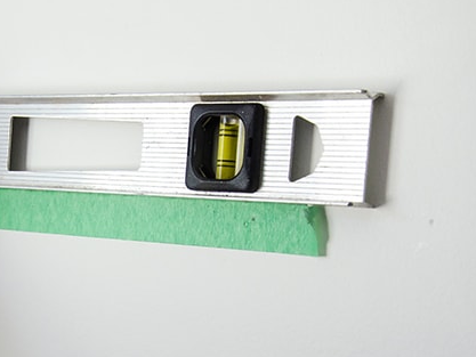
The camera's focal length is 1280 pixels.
Estimate the distance between the camera and the green painter's tape at (115, 214). Use cm.
about 90.7 cm
If you stretched a string from the green painter's tape at (115, 214) straight to the rectangular cutout in level at (74, 144), how long would it be in cm?
about 6.4 cm
